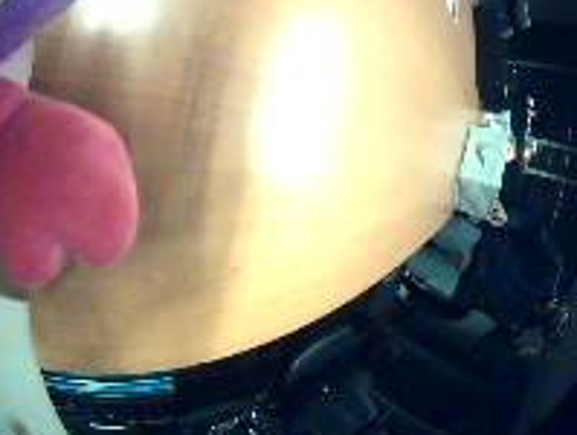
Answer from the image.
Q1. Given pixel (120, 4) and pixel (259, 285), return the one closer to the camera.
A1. Pixel (120, 4).

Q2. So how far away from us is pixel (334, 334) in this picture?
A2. About 129.0cm.

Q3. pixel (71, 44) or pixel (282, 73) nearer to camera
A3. Pixel (71, 44).

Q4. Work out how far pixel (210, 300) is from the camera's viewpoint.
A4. About 17.7cm.

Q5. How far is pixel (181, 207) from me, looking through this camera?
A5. About 12.4cm.

